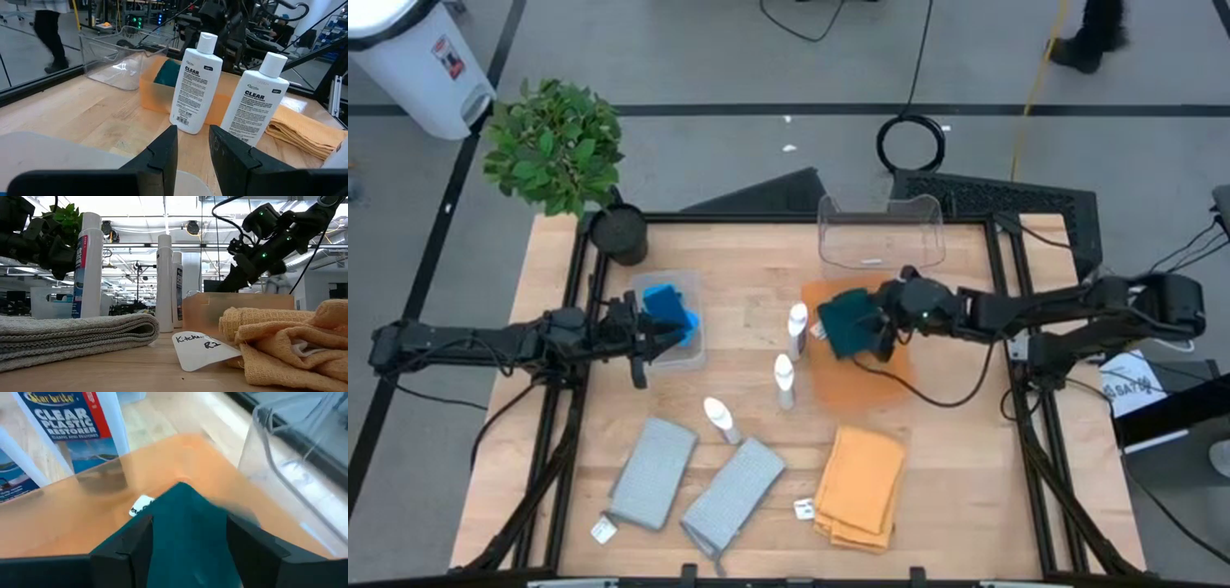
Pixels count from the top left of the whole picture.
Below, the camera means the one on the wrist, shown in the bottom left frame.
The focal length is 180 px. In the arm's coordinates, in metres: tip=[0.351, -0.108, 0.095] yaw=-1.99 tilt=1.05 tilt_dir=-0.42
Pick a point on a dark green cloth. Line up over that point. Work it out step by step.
Dark green cloth: pixel (187, 528)
Spot straight below the gripper: (184, 566)
Offset right in the picture ≈ 0.005 m
Offset up in the picture ≈ 0.041 m
Picture right, in the arm's axes = (cos(yaw), sin(yaw)) = (cos(-1.99), sin(-1.99)) = (-0.407, -0.913)
Picture up, in the arm's axes = (-sin(yaw), cos(yaw)) = (0.913, -0.407)
Move = offset right × picture right + offset up × picture up = 0.005 × (-0.407, -0.913) + 0.041 × (0.913, -0.407) = (0.035, -0.021) m
New position = tip + move = (0.351, -0.108) + (0.035, -0.021) = (0.386, -0.129) m
Distance to move = √(0.035² + (-0.021)²) = 0.041 m
Already lined up (within 0.02 m)? 0.041 ≥ 0.02, so no
